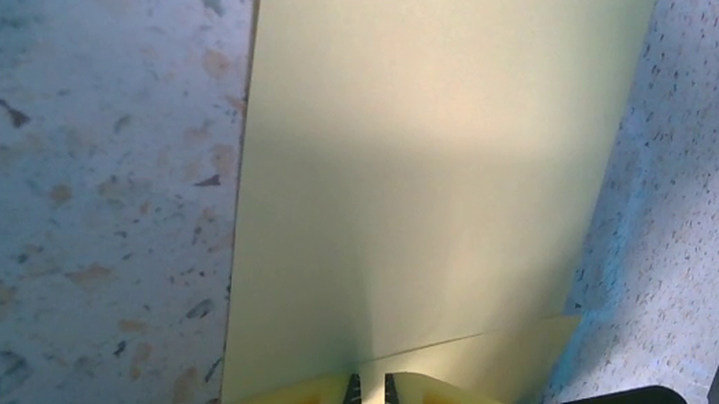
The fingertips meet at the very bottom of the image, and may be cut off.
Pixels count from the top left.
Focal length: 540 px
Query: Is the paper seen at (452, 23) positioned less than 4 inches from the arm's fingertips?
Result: yes
